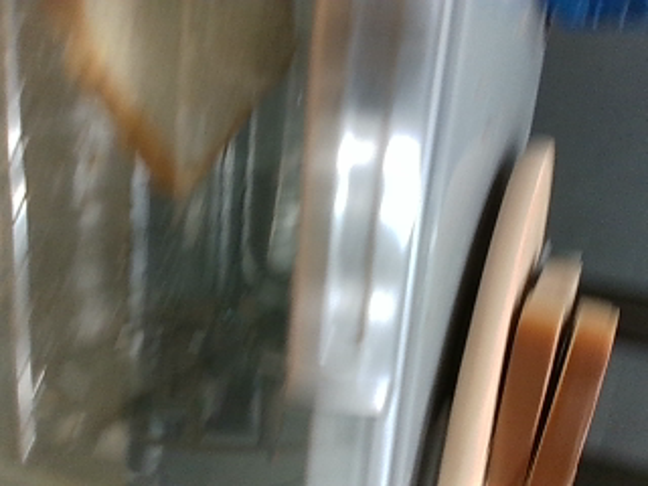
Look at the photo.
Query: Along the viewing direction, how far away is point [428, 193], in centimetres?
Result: ~15.8 centimetres
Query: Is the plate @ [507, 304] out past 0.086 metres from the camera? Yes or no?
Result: Yes
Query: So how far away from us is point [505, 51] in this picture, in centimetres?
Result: ~20.6 centimetres
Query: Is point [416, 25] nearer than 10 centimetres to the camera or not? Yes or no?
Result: No
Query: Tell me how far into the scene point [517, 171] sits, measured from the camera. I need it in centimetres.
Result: ~23.2 centimetres
